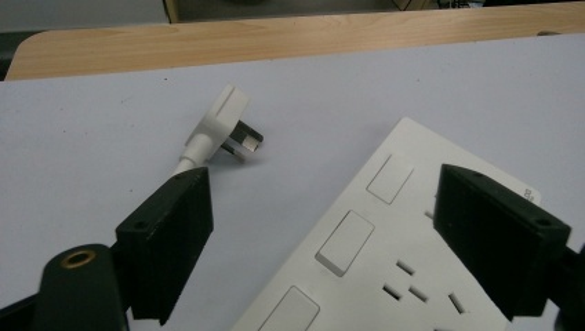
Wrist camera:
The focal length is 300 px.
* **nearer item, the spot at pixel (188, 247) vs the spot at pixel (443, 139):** the spot at pixel (188, 247)
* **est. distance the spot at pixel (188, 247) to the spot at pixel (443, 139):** 15cm
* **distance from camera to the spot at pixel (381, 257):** 13cm
